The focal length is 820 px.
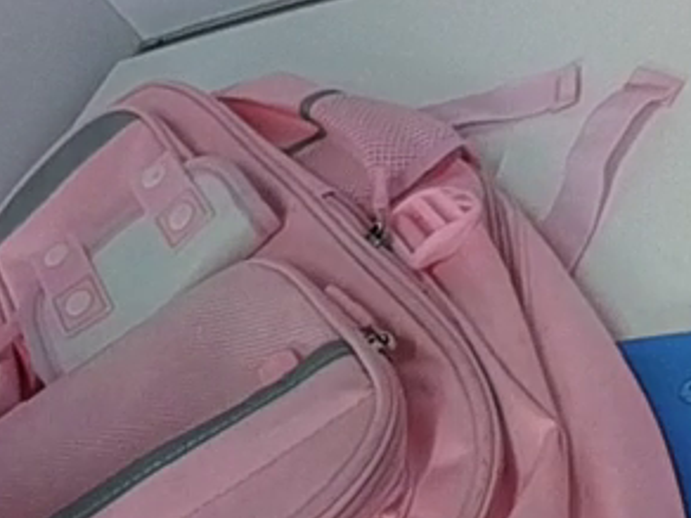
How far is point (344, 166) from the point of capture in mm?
344

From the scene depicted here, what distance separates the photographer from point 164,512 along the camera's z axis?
222 millimetres

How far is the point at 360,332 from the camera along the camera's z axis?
25.6 centimetres

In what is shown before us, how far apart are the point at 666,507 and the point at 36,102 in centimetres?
67.1

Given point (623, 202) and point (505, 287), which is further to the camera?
point (623, 202)

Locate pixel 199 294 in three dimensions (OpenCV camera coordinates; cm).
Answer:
(-5.5, 1.3, 30.3)

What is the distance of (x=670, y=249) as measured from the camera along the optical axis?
0.297 metres

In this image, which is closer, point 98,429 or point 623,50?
point 98,429

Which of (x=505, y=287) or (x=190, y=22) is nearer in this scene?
(x=505, y=287)

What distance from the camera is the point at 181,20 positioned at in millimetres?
750

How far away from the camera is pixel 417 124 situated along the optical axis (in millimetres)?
352

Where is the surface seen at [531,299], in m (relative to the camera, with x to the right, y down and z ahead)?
(0.065, 0.014, 0.280)

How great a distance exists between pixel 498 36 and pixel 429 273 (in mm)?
206

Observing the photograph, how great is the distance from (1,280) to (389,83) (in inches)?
9.57

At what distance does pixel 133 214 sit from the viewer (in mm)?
357

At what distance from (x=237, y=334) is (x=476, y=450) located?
3.87 inches

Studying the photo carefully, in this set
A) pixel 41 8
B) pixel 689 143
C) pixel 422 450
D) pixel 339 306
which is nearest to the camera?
pixel 422 450

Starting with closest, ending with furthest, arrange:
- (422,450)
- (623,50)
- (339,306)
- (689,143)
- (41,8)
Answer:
(422,450)
(339,306)
(689,143)
(623,50)
(41,8)

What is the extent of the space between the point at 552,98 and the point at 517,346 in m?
0.174

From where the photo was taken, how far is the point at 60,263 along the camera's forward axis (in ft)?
1.218

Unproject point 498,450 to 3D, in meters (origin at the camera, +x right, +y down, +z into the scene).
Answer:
(0.044, 0.055, 0.226)

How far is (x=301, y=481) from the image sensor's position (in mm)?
215

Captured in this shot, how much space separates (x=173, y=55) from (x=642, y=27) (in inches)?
17.06
